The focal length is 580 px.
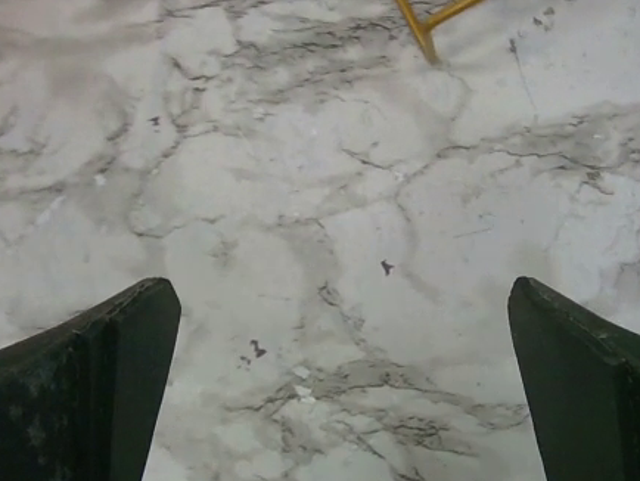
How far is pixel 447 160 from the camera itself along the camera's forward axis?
0.906 feet

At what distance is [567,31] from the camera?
0.262 meters

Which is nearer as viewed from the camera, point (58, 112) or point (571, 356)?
point (571, 356)

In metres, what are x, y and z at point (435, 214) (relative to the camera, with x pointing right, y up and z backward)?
(0.056, 0.013, -0.277)

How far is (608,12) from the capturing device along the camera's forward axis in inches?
10.10

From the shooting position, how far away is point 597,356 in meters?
0.090

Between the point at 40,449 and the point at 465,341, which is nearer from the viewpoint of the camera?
the point at 40,449

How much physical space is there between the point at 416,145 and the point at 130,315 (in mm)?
190

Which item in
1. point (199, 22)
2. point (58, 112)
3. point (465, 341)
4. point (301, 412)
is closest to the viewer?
point (465, 341)

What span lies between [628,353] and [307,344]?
0.215 meters

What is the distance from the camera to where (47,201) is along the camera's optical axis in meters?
0.345

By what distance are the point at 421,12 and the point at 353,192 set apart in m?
0.097

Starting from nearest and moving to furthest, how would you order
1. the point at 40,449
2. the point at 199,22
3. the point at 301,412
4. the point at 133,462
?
the point at 40,449
the point at 133,462
the point at 301,412
the point at 199,22

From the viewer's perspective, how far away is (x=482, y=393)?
267mm

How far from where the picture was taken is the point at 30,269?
1.134 feet

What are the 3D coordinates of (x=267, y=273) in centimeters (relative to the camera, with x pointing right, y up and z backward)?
(-2.6, -1.7, -30.2)

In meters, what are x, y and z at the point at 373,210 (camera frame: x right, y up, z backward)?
(0.027, 0.015, -0.286)

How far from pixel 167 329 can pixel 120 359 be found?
1.07 inches

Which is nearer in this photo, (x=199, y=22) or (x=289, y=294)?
(x=289, y=294)

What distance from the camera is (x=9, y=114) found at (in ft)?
1.169

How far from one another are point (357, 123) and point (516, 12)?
94 mm

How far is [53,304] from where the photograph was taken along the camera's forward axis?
340 millimetres
